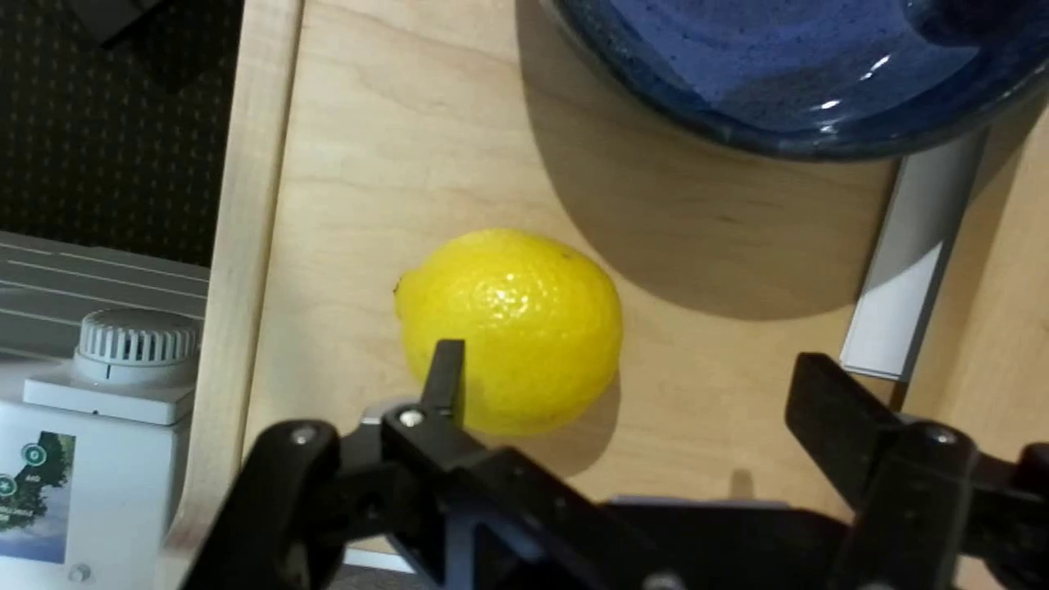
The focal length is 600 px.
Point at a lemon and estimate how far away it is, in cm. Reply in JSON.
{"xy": [508, 292], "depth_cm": 18.2}
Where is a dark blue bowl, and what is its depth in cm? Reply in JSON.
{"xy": [799, 79], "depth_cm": 19.8}
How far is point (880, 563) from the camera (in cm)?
7.5
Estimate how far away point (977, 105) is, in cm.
16.4
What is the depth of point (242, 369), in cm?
22.8
